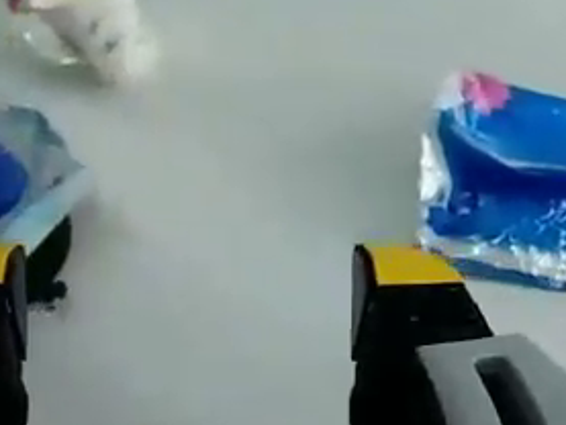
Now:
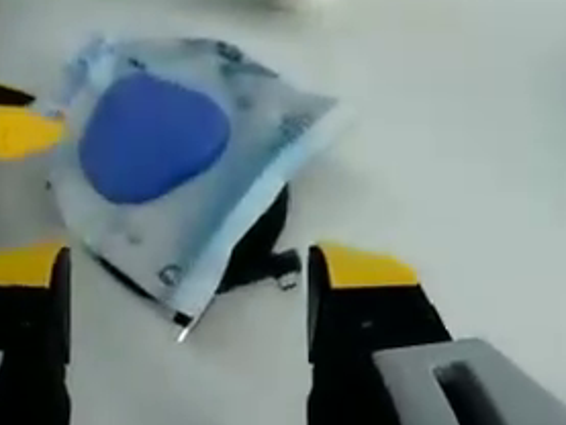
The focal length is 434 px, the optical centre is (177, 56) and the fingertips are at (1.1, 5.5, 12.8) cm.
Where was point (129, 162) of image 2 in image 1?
out of view
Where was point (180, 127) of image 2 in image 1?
out of view
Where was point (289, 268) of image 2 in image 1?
[55, 294]
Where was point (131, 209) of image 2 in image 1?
out of view
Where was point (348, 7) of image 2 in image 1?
[152, 83]
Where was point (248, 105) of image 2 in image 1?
[38, 166]
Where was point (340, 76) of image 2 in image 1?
[125, 145]
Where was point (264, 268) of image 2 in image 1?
[42, 294]
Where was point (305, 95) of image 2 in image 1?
[73, 161]
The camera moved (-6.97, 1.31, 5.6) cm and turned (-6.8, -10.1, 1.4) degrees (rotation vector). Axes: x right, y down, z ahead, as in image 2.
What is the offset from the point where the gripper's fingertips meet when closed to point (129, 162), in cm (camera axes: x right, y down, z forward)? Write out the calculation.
In image 1: out of view, so can't triangulate
Depth ≈ 21.1 cm
Right of the camera ≈ -2.4 cm
Down from the camera ≈ 5.3 cm
Offset = (right, down, depth) − fingertips = (-2.4, 5.3, 21.1) − (1.1, 5.5, 12.8) = (-3.5, -0.2, 8.3) cm
If I closed now, would that point be between the fingertips? no
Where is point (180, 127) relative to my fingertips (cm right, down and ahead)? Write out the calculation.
In image 1: out of view, so can't triangulate
Depth ≈ 20.8 cm
Right of the camera = (x − centre x) × depth ÷ focal length = (180 − 177) × 20.8 ÷ 434 = 0.1 cm
Down from the camera = (y − centre y) × depth ÷ focal length = (127 − 56) × 20.8 ÷ 434 = 3.4 cm
Offset = (right, down, depth) − fingertips = (0.1, 3.4, 20.8) − (1.1, 5.5, 12.8) = (-1.0, -2.1, 8.0) cm
If I closed now, would that point be between the fingertips? no
